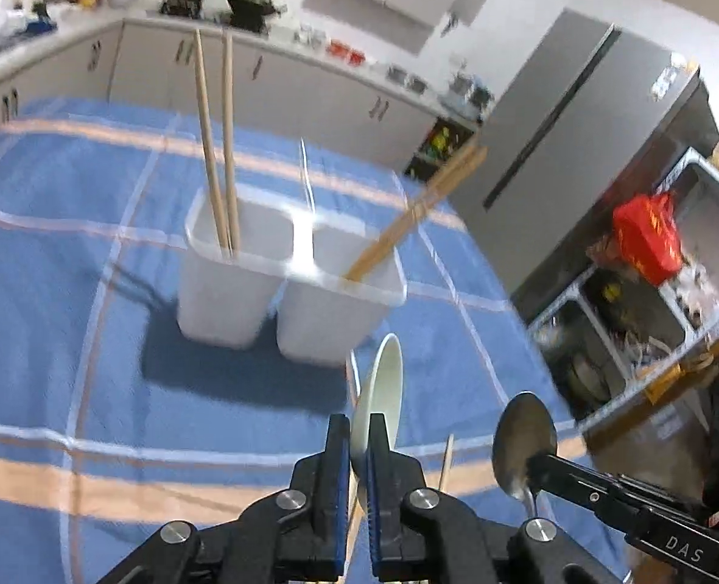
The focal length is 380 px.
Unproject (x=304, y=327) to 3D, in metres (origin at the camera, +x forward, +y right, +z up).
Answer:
(0.267, -0.040, -0.026)

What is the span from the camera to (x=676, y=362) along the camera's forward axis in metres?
1.08

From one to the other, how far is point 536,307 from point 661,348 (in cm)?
66.6

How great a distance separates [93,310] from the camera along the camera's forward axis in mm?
232

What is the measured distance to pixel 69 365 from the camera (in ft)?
0.64

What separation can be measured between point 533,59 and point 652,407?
74.26 inches

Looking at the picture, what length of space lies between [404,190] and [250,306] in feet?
1.61

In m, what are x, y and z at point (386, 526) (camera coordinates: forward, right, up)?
(0.069, 0.006, -0.050)

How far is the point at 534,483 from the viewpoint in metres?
0.16

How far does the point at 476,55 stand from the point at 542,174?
5.257 feet

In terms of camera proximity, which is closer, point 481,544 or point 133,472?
point 481,544

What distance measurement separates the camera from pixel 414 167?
8.284ft

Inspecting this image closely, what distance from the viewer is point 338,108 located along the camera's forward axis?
2.04m

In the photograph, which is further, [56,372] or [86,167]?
[86,167]

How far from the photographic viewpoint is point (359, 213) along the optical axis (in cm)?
52.3

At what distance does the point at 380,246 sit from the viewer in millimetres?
290

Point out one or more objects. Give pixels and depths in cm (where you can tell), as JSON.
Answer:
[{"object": "white plastic spoon", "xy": [382, 397]}, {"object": "metal spoon", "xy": [523, 449], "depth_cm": 16.7}, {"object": "grey fridge", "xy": [573, 166], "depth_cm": 135.0}, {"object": "white two-compartment holder", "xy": [293, 288], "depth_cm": 24.2}]

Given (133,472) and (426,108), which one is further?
(426,108)
